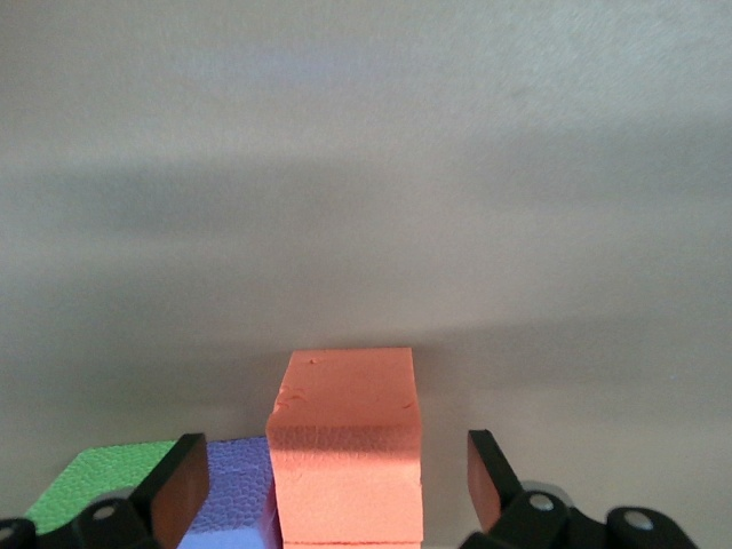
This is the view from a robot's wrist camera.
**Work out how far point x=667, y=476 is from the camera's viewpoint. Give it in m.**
0.241 metres

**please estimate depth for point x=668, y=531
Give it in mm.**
92 millimetres

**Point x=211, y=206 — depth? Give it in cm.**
20.0 centimetres

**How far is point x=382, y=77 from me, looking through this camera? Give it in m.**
0.180 metres

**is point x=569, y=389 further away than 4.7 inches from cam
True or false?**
true

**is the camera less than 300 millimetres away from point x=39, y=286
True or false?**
true

